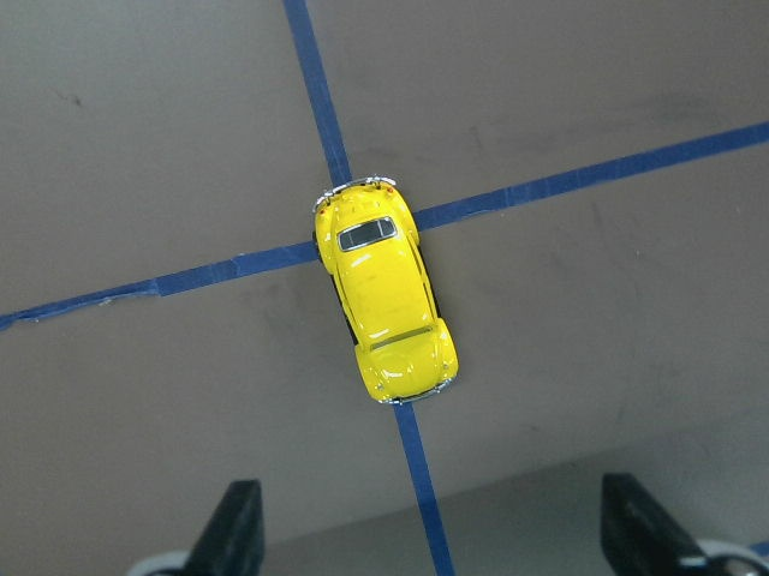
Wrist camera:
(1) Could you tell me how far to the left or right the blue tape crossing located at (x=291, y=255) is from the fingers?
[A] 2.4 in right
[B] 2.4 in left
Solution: [B] 2.4 in left
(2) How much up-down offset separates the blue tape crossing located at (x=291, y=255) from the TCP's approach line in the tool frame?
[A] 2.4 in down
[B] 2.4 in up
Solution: [B] 2.4 in up
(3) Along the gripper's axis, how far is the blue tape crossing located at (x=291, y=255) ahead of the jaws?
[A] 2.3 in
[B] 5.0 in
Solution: [B] 5.0 in
